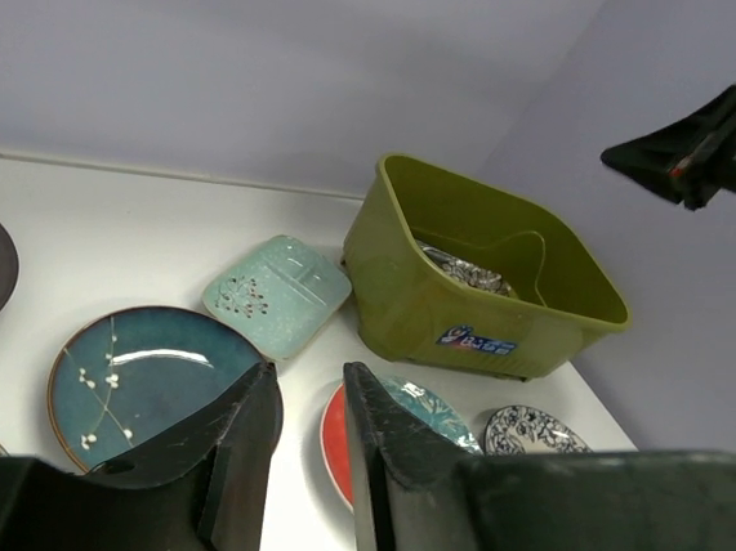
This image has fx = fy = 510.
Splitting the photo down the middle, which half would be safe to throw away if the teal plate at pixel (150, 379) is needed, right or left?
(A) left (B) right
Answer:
(B) right
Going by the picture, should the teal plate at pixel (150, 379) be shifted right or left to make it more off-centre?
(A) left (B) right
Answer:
(A) left
